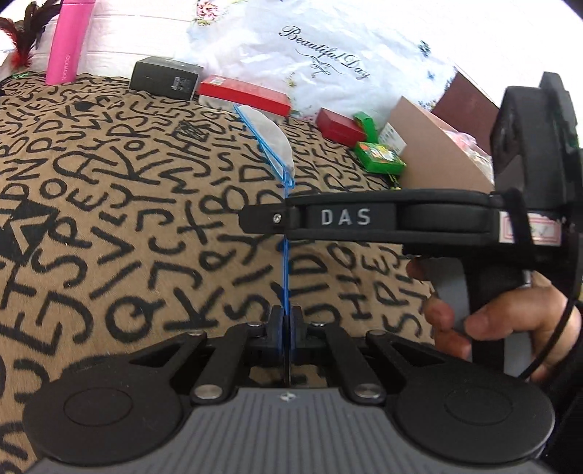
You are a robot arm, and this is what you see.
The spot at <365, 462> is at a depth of 36 mm.
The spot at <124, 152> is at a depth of 217 mm.
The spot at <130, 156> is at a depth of 215 mm.
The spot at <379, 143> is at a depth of 460 mm.
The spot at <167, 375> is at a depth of 62 mm.
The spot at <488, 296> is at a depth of 94 mm.
